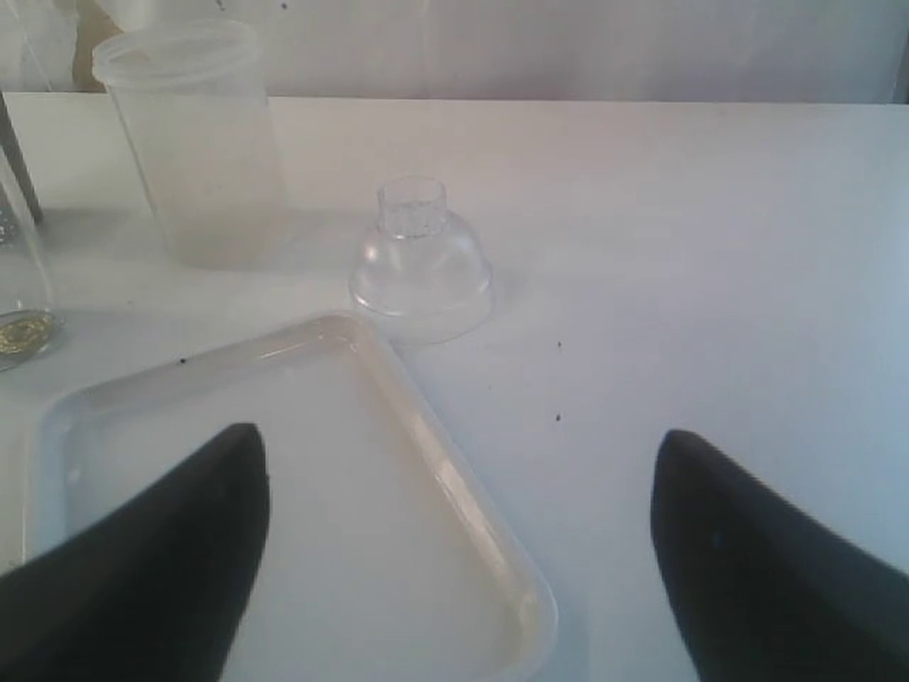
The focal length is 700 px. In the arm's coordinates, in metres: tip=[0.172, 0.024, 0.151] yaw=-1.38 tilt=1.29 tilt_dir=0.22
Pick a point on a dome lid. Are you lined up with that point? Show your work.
Dome lid: at (422, 262)
Spot straight below the gripper: below the picture
Gap right in the picture ≈ -0.026 m
Gap up in the picture ≈ 0.255 m
Picture right, in the arm's axes = (cos(yaw), sin(yaw)) = (cos(-1.38), sin(-1.38)) = (0.190, -0.982)
Picture up, in the arm's axes = (-sin(yaw), cos(yaw)) = (0.982, 0.190)
Move = gap right × picture right + gap up × picture up = -0.026 × (0.190, -0.982) + 0.255 × (0.982, 0.190) = (0.245, 0.074) m
New position = tip + move = (0.172, 0.024) + (0.245, 0.074) = (0.417, 0.098) m
Distance to move = √(0.245² + 0.074²) = 0.256 m
Lined up (within 0.02 m)? 0.256 ≥ 0.02, so no
